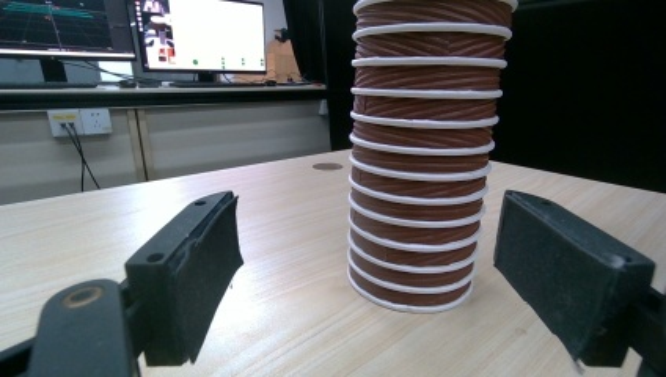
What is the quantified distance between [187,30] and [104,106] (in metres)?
0.619

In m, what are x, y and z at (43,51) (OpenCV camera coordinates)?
(-1.123, -0.534, 1.310)

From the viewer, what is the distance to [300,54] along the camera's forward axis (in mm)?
2008

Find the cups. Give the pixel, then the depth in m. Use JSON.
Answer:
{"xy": [420, 157], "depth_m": 0.180}

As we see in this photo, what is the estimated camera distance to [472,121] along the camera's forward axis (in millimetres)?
175

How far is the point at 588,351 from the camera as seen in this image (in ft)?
0.225

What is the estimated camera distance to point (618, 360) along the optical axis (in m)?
0.069

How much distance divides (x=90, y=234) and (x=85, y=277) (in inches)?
3.19

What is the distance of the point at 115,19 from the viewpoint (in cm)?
142.2

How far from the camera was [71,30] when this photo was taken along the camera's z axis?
1346 millimetres

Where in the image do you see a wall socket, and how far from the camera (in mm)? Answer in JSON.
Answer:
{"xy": [80, 120], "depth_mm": 1138}

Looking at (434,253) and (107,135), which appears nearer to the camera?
(434,253)

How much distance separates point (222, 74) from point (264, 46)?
10.47 inches

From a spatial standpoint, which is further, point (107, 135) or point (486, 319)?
point (107, 135)

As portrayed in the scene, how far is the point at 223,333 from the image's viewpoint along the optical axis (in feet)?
0.625

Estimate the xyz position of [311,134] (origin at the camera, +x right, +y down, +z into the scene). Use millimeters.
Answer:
(-109, -275, 1725)

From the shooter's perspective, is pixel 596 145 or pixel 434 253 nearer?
pixel 434 253

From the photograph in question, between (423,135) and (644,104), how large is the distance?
693 millimetres

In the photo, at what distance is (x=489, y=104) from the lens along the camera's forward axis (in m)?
0.182
